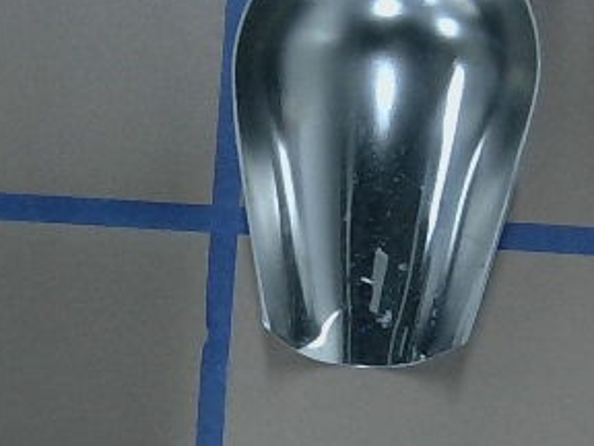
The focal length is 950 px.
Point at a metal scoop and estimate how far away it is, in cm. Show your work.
Location: (384, 135)
Endpoints: (233, 84), (533, 106)
Span in the image = √((533 - 233)² + (106 - 84)²) = 301 px
Physical span ≈ 9.7 cm
Distance from the camera = focal length × physical span / span in the image = 950 × 9.7 / 301 = 30.6 cm
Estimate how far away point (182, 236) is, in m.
0.347
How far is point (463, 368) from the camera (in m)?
0.342
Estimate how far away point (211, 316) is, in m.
0.346
